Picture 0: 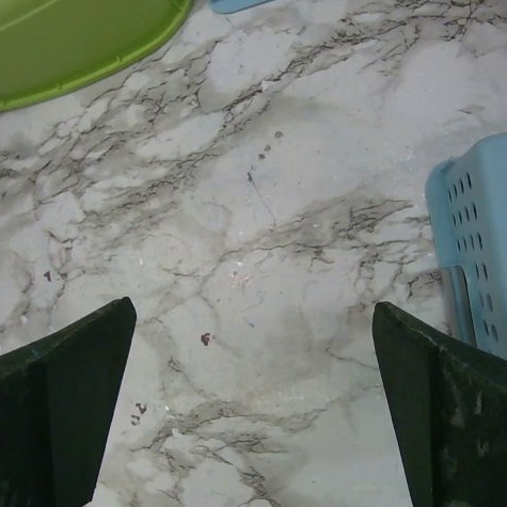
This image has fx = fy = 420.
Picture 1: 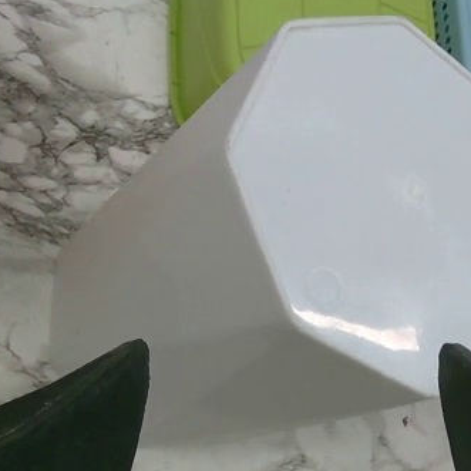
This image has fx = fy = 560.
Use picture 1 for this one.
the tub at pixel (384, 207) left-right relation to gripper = Right.
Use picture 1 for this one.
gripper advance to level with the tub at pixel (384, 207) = 3 in.
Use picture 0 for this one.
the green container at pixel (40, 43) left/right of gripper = Left.
